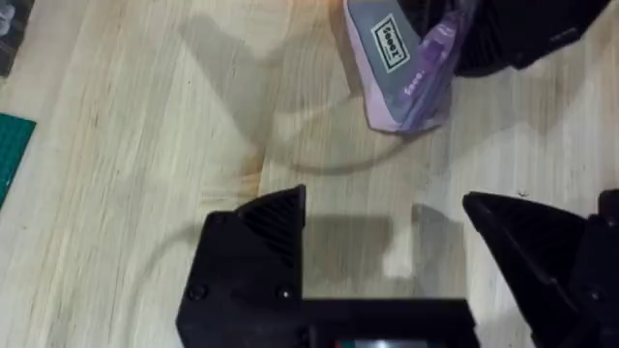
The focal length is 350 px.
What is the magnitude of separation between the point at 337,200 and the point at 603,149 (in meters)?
0.24

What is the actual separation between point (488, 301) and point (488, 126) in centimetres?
14.9

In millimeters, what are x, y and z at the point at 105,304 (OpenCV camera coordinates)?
(-157, 99, 275)

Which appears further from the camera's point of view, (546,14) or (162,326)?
(162,326)

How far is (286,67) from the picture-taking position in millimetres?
317

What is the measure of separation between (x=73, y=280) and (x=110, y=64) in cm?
18.6

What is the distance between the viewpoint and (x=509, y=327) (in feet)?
0.93

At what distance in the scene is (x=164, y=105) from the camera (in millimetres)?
307

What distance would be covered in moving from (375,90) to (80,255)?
0.27 meters

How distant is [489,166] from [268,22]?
0.776 feet

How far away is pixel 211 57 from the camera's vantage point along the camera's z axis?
0.32 metres

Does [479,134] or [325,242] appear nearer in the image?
[325,242]

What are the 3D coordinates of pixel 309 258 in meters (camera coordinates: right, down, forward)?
(0.002, 0.066, 0.287)

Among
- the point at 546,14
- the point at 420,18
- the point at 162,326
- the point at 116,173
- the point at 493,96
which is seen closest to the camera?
the point at 546,14

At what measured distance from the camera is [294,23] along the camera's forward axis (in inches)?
12.81

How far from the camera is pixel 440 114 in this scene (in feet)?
1.01

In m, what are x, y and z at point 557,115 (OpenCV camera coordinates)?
(0.226, -0.056, 0.317)

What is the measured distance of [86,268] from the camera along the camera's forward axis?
28.0cm

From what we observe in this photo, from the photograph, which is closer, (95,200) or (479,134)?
(95,200)

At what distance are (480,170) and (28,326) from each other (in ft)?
1.26

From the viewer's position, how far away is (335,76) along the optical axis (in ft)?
1.04

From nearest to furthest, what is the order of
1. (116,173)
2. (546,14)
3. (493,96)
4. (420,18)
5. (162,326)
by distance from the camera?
(546,14) → (420,18) → (162,326) → (116,173) → (493,96)

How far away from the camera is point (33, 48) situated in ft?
1.03
